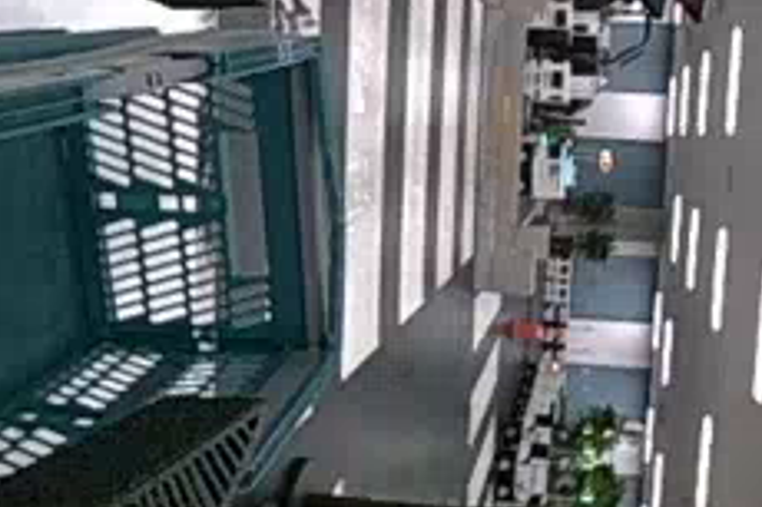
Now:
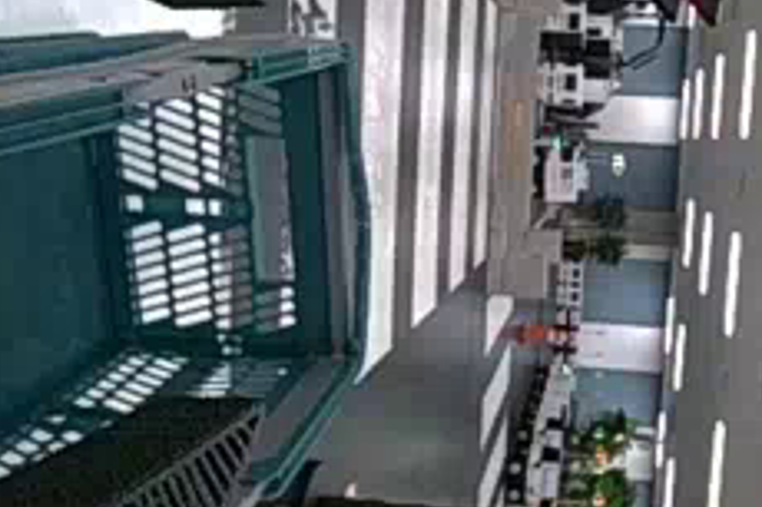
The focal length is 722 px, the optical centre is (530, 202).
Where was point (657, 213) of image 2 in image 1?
[645, 210]
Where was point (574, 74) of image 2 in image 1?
[561, 71]
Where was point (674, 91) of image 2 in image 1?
[661, 87]
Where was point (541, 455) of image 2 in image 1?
[530, 451]
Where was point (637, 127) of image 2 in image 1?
[625, 124]
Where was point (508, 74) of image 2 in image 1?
[495, 71]
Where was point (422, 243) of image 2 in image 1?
[409, 241]
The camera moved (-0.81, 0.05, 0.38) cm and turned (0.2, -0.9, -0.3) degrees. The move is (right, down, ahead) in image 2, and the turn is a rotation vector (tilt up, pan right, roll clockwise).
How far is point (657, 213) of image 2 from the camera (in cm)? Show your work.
In image 1: (645, 210)
Lens distortion: small
With the camera's turn undone = (645, 210) rotated by (-0.2, 0.9, 0.3) degrees = (657, 213)
Disparity in x = 657 - 657 = 0 px, too small to triangulate
Depth ≈ 1334.4 cm
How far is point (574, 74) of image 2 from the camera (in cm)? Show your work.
In image 1: (561, 71)
Lens distortion: small
With the camera's turn undone = (561, 71) rotated by (-0.2, 0.9, 0.3) degrees = (573, 74)
Disparity in x = 573 - 574 = -1 px, too small to triangulate
Depth ≈ 913.2 cm
